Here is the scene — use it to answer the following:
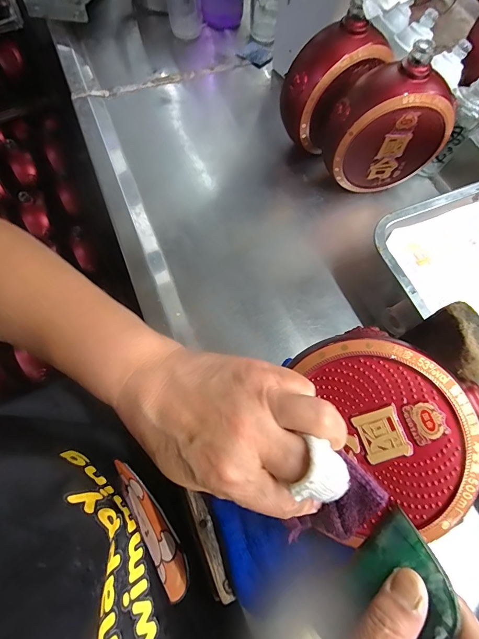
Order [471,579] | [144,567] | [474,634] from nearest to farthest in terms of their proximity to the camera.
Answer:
[474,634] → [144,567] → [471,579]

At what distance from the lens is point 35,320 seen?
0.218 metres

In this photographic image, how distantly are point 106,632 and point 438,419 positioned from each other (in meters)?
0.225

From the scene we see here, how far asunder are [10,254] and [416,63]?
40.1 cm

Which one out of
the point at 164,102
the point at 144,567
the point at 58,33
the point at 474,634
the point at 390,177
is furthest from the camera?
the point at 58,33

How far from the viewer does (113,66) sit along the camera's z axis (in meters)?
0.569

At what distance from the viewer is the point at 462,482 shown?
0.660ft

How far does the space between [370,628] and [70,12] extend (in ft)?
2.858

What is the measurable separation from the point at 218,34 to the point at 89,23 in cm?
22.3

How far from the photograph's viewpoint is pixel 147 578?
0.222 meters

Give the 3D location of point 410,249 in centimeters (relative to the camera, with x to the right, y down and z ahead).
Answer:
(17.9, -7.4, 35.4)

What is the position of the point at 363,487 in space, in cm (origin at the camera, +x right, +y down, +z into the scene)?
(7.4, 10.1, 20.2)

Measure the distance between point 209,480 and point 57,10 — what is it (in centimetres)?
77.5

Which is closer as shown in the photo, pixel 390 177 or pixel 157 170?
pixel 390 177

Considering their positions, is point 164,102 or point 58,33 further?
point 58,33

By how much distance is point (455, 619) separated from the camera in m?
0.177

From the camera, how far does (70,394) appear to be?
1.335ft

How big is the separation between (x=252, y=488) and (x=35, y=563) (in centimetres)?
10.3

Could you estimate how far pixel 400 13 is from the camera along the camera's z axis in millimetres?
463

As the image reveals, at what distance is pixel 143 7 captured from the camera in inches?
23.52

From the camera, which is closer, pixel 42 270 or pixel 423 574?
pixel 423 574

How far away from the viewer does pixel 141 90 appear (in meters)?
0.517

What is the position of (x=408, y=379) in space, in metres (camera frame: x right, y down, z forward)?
(0.108, 0.038, 0.216)
